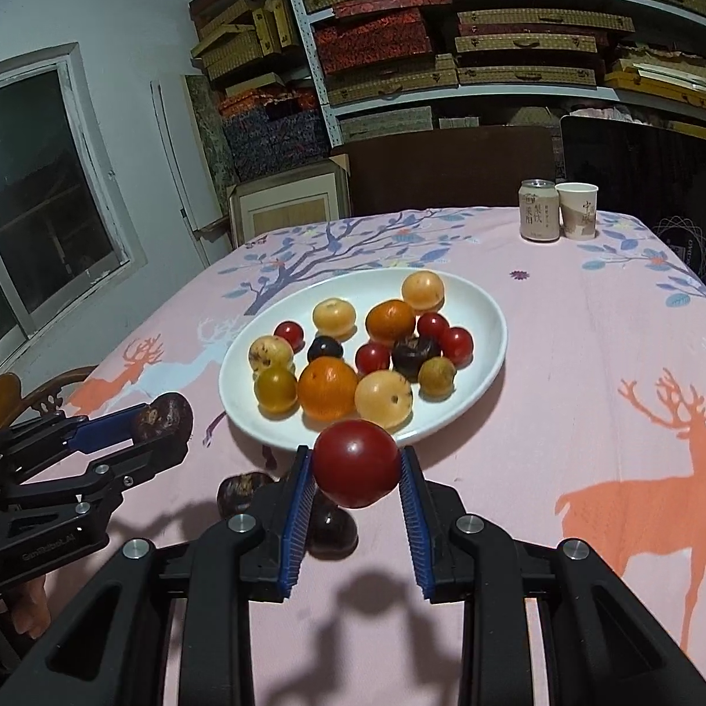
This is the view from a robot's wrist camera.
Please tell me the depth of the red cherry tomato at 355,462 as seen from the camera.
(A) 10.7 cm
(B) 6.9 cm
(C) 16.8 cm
A
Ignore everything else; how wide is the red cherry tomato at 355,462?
2.9 cm
